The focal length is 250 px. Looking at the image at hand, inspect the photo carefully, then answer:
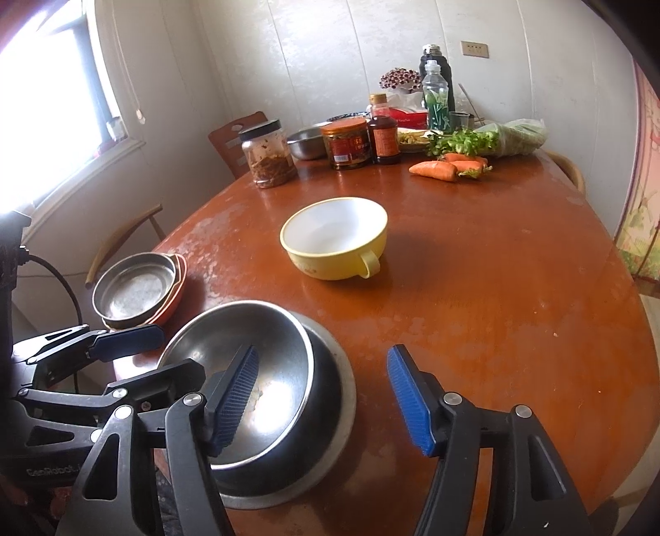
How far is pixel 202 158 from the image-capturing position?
46.93 inches

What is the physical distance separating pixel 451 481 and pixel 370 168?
1.729 feet

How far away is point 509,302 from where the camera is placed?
195 millimetres

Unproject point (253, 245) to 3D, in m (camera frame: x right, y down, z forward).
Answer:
(-0.104, -0.053, 0.358)

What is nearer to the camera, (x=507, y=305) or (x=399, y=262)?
(x=507, y=305)

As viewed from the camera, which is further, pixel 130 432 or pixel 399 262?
pixel 399 262

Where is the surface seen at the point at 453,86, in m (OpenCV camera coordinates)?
(0.453, -0.689, 0.614)

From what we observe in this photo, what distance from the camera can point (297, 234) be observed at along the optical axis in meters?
0.287

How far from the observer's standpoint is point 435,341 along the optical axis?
189 mm

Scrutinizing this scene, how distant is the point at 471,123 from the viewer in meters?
0.607

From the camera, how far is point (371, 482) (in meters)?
0.124

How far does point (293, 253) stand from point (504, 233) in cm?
26.1

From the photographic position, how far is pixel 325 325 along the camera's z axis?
0.228 m

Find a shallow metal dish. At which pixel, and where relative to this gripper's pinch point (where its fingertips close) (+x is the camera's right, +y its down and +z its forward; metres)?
(334, 433), offset (0.004, 0.044, -0.011)

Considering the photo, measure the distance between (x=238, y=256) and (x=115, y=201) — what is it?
0.970 metres

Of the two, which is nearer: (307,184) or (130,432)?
(130,432)

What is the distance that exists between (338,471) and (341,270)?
170 mm

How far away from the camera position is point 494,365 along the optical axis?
0.520 feet
